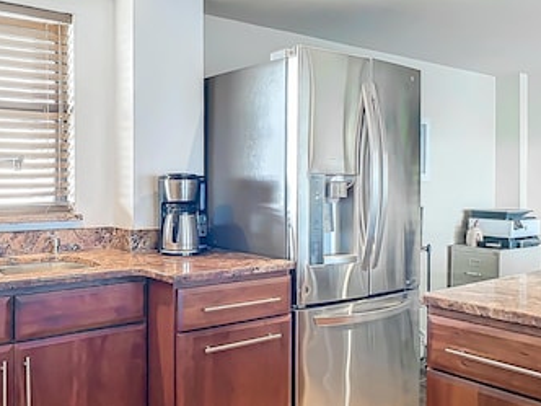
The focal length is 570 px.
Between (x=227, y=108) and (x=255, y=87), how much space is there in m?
0.22

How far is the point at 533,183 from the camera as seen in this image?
502 cm

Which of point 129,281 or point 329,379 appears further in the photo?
point 329,379

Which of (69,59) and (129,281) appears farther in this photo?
(69,59)

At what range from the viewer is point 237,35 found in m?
3.31

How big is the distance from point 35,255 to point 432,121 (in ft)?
10.6

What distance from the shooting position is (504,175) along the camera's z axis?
16.8 ft

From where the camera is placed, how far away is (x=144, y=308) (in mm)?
2231

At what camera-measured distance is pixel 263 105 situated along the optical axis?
2.57 metres

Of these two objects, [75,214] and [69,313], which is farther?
[75,214]

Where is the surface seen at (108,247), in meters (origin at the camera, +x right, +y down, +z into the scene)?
(-0.80, 0.21, 2.73)

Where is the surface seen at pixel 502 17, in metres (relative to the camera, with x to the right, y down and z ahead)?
(1.29, -1.05, 3.28)

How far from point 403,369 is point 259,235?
1.02 metres

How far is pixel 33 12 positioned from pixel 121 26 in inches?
16.1

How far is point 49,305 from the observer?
1.97m

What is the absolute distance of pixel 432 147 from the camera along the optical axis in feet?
15.0

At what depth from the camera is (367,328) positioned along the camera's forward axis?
107 inches

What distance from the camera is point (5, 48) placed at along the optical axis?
244 centimetres

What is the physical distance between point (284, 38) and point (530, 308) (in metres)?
2.42

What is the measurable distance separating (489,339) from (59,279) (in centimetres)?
139

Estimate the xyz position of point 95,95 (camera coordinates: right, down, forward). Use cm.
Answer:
(-86, -53, 269)
